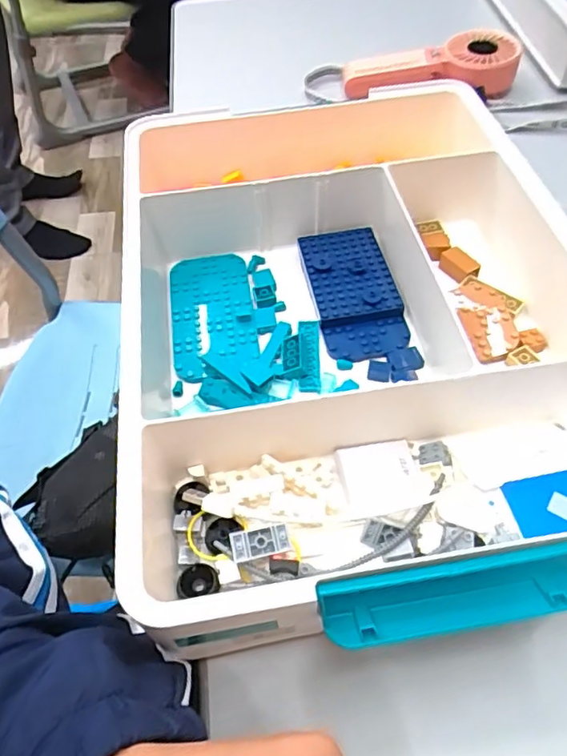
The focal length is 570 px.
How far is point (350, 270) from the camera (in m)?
0.44
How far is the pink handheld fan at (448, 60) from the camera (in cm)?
61.1
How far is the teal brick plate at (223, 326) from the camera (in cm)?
43.9
